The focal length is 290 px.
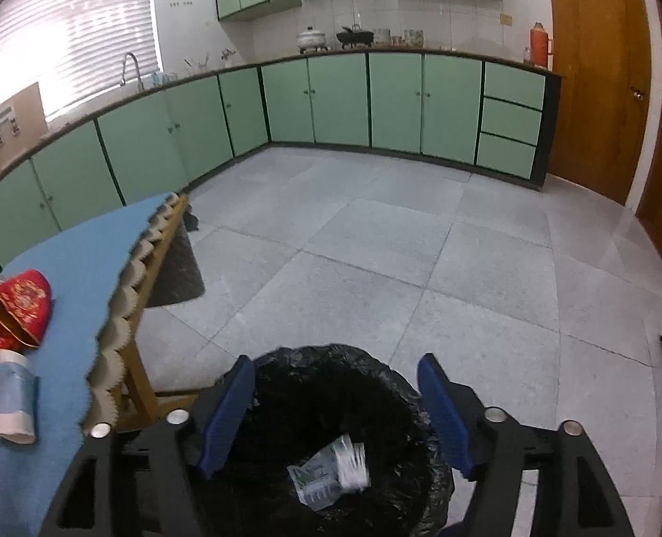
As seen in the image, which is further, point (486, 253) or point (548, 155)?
point (548, 155)

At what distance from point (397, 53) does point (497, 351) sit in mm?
1689

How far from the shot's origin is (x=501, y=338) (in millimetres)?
715

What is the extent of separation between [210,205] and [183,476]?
5.484 feet

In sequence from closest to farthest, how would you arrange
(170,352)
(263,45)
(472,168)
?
(170,352) → (472,168) → (263,45)

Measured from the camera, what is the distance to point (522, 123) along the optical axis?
123.6cm

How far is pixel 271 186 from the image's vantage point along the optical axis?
1.635 meters

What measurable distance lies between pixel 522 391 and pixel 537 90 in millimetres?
1547

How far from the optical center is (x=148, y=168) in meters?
1.433

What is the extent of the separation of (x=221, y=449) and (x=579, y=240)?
1602 mm

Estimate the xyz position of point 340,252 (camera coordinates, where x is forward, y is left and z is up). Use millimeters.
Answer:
(1075, -35, 59)

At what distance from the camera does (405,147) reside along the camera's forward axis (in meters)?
1.763

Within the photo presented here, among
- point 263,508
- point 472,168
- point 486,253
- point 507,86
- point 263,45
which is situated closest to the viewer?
point 263,508

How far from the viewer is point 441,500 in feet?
0.733

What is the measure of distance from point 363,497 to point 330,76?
2.154 meters

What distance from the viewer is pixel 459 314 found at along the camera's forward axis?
801 millimetres

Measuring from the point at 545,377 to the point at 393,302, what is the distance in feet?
1.708

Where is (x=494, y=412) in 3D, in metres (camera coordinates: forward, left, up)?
(0.067, -0.048, -0.041)

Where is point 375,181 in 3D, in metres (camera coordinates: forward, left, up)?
(1.546, -0.246, 0.485)

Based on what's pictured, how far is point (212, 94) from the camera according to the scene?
64.45 inches

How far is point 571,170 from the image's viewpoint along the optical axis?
1537 millimetres

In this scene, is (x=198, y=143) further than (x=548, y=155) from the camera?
Yes
